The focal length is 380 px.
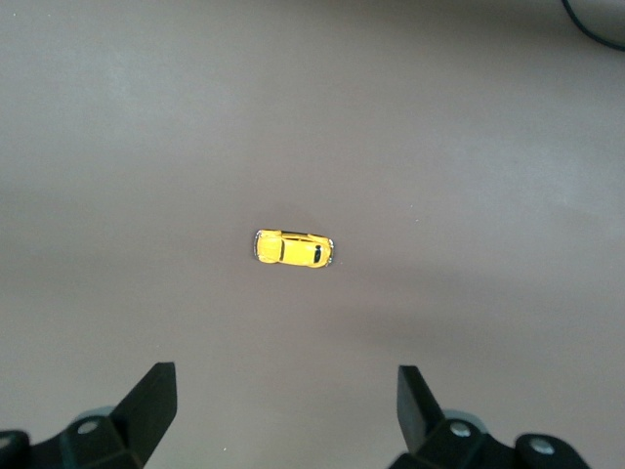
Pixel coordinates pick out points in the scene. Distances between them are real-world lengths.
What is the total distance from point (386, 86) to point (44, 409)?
2.353 ft

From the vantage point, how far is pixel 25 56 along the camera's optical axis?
0.50 meters

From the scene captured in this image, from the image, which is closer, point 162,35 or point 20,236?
point 162,35

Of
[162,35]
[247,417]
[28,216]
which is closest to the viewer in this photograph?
[162,35]

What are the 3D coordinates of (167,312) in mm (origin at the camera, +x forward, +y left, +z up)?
(571, 223, -115)

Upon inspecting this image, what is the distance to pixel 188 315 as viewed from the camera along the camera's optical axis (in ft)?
1.88

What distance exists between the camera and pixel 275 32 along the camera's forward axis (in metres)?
0.51

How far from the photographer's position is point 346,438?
62.0 cm

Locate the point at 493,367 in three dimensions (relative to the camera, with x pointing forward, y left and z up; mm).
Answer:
(607, -289, -213)

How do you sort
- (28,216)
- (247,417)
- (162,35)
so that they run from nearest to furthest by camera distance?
(162,35) < (28,216) < (247,417)

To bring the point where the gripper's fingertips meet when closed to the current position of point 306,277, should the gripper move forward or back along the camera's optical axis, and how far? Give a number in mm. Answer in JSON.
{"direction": "forward", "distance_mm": 407}

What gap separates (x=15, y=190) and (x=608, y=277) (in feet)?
2.95

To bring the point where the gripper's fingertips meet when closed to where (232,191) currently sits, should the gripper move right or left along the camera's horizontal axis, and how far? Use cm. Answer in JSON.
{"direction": "left", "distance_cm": 10.7}

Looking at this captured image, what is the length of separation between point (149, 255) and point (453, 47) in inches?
20.68

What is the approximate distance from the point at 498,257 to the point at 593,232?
15.1cm

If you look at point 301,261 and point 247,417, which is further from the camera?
point 247,417

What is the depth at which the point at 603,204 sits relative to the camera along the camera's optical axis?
1.863ft

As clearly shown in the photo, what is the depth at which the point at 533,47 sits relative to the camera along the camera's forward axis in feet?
1.72

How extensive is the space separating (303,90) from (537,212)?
15.43 inches

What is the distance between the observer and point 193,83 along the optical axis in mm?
516

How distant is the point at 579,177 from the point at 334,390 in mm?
497

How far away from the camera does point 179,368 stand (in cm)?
58.7

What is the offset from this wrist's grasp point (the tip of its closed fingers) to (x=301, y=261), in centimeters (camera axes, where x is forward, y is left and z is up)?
(36.9, 0.8, 2.4)

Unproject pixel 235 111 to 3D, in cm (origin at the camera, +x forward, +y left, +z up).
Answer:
(52.5, 11.0, 17.3)

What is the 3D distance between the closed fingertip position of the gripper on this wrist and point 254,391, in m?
0.48

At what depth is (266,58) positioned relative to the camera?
1.687 feet
